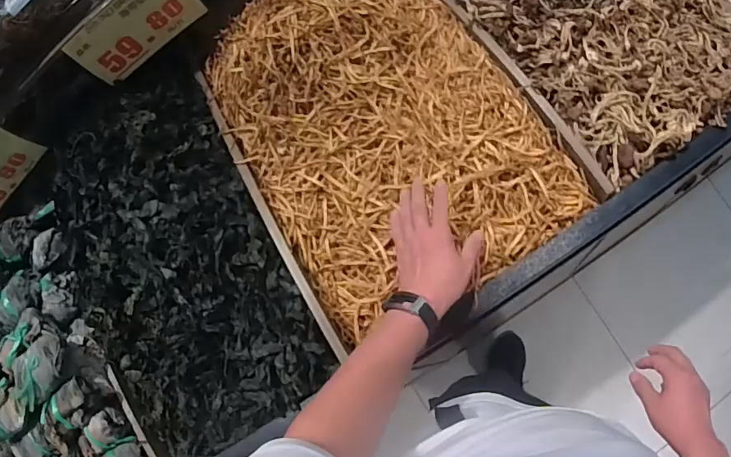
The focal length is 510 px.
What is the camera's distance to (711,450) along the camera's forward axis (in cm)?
41.7

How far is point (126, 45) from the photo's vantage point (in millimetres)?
727

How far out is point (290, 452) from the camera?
37.1 centimetres

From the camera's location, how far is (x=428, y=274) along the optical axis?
0.598 metres

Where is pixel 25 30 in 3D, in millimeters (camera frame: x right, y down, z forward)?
(-544, -312, 611)

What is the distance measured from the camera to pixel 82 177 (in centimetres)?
71.6

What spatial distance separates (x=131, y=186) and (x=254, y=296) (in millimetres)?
262

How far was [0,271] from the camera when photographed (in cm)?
79.4

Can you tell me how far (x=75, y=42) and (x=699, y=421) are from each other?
100.3 cm

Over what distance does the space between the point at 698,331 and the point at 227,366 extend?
148.7cm

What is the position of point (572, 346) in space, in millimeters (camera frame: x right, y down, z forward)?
(645, 371, 1459)

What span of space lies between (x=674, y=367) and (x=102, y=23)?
0.937 m

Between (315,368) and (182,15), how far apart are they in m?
0.606

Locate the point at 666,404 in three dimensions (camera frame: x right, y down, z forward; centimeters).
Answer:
(34.8, 20.6, 48.8)

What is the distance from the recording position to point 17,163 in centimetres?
77.9

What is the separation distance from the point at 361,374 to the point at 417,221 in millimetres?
225

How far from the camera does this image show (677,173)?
24.80 inches

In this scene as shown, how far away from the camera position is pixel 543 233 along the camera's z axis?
68.0cm
